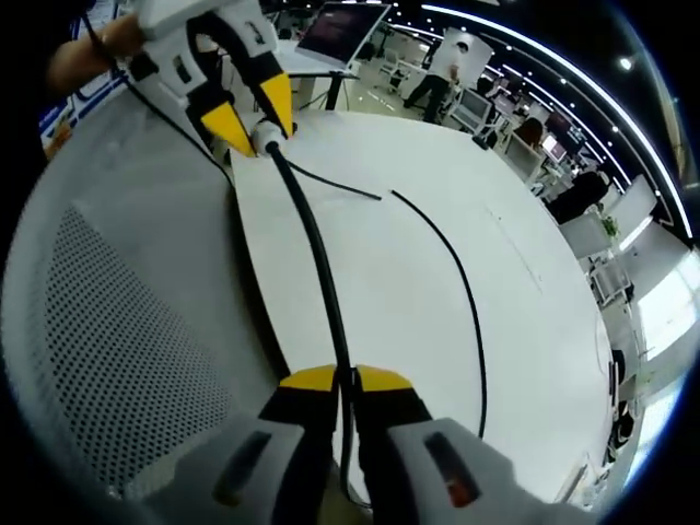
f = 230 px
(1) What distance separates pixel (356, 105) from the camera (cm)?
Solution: I'd say 269.4 cm.
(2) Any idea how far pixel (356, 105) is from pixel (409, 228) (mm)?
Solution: About 3182 mm.
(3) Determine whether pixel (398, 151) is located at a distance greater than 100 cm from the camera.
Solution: No
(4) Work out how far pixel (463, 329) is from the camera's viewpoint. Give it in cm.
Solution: 30.4 cm from the camera.
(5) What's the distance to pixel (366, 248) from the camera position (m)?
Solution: Maybe 0.334 m.
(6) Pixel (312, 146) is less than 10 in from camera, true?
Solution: No
